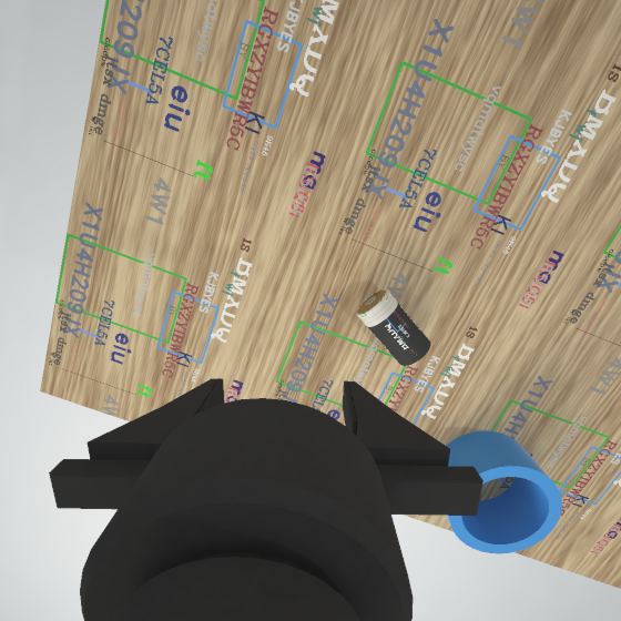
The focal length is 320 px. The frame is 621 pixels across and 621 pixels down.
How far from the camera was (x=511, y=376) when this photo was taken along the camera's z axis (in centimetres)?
30.4

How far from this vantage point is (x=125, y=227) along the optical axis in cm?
27.9

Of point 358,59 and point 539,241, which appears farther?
point 539,241

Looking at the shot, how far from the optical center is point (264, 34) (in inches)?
9.39

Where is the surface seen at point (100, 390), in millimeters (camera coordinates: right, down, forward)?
(-211, 81, 323)

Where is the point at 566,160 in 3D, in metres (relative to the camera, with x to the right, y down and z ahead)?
(0.202, -0.119, 0.254)

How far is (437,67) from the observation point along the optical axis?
240 millimetres

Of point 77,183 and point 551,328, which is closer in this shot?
point 77,183

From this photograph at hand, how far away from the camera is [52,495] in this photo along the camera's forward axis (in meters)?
1.286

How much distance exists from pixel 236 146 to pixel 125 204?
0.107m

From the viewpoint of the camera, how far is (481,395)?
311 millimetres

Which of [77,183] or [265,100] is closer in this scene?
[265,100]

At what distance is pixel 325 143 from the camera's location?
0.841ft

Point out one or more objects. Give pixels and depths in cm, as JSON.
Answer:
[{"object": "battery", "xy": [394, 327], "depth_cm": 26.1}]

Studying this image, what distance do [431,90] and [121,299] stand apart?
31.4 cm

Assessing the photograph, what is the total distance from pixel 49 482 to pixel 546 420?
66.29 inches

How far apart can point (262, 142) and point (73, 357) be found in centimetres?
27.0

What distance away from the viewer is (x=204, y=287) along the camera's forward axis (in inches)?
11.46
